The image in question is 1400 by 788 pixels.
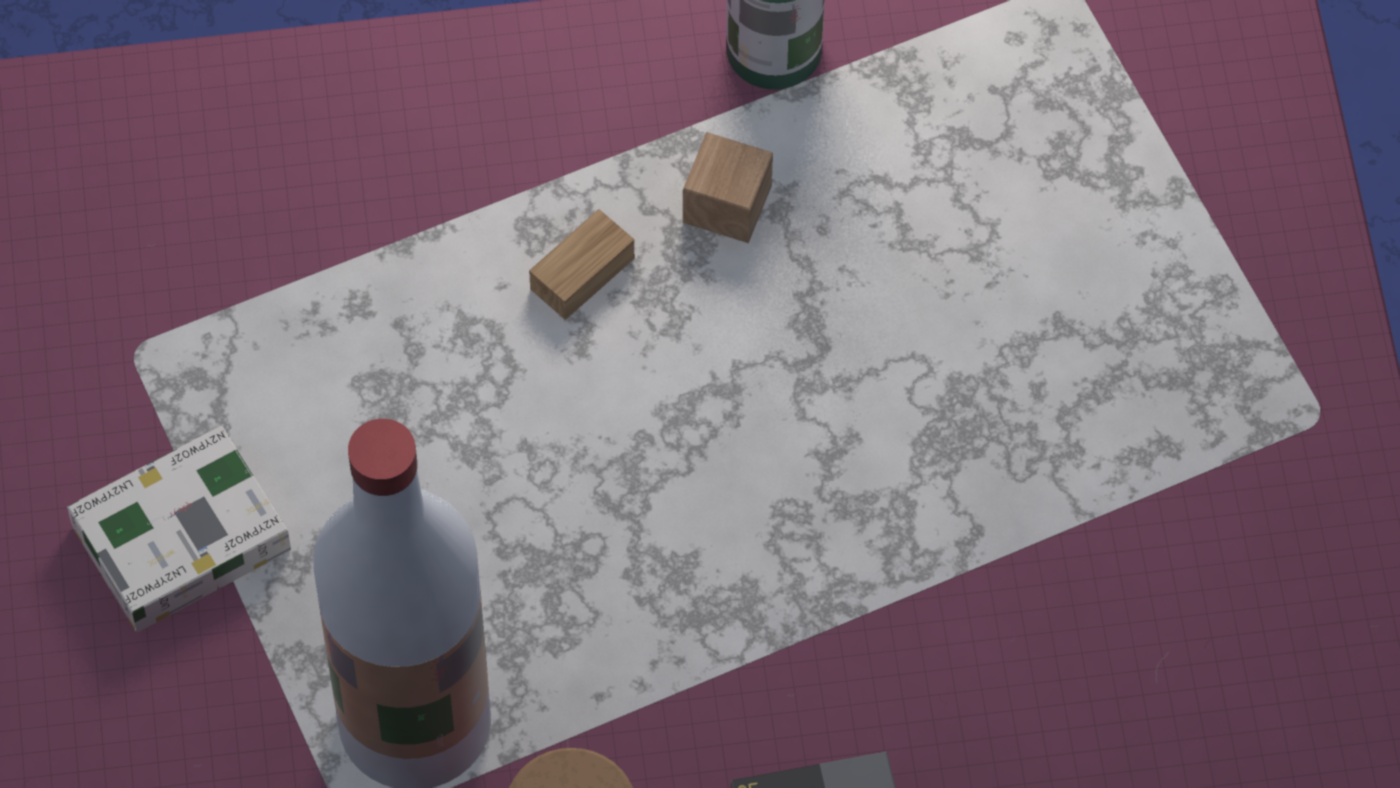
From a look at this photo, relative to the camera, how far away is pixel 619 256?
246.1cm

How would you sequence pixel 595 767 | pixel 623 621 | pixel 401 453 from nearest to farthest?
pixel 401 453
pixel 595 767
pixel 623 621

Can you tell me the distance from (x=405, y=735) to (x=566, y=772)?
0.09m

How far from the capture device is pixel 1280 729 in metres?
2.36

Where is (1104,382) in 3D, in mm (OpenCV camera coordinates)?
(209, -6, 2448)

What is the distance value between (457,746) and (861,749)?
202 mm

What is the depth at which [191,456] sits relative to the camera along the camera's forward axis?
2.40 m

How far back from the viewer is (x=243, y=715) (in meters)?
2.36

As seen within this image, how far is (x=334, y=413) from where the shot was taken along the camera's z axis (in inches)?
95.97

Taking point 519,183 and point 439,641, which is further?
point 519,183

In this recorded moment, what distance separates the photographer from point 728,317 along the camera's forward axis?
2464 millimetres

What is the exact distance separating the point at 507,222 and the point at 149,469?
23.8 cm

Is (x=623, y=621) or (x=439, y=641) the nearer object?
(x=439, y=641)

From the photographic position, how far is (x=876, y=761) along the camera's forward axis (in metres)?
2.32

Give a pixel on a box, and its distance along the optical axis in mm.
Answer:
[179, 528], 2380 mm

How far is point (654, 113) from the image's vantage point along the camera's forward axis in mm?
2521

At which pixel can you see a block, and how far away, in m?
(582,264), 2.454 m

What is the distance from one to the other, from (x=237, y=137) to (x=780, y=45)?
29.2 cm

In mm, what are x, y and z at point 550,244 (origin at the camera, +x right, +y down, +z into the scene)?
(-78, -78, 2484)
